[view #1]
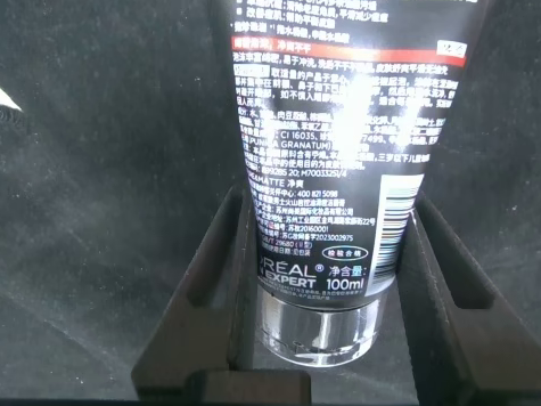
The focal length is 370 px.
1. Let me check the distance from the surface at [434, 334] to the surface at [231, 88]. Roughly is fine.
3 inches.
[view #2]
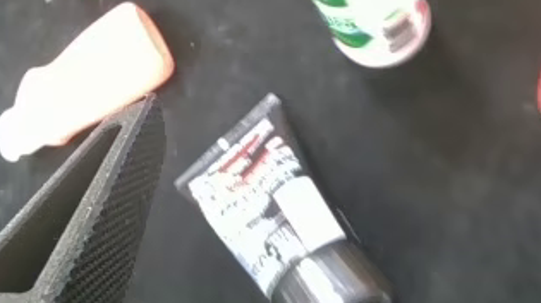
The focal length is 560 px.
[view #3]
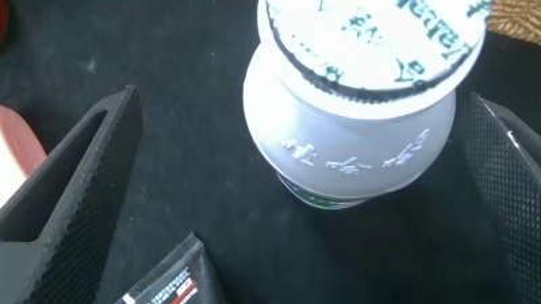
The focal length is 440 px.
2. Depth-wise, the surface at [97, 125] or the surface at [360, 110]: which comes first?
The surface at [360, 110].
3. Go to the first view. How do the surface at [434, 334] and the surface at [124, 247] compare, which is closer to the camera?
The surface at [434, 334].
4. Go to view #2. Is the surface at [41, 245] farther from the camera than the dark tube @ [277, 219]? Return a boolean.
False
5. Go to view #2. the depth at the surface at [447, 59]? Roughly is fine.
11 inches.
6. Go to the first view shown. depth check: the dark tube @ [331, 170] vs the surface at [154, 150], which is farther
The surface at [154, 150].
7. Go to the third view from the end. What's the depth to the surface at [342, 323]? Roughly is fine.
4 inches.
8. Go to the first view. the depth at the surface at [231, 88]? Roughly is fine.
4 inches.
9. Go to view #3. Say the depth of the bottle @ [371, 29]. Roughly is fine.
3 inches.
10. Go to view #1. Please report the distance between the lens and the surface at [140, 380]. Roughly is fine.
3 inches.
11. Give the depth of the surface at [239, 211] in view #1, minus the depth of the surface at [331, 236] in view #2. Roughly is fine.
-6 inches.
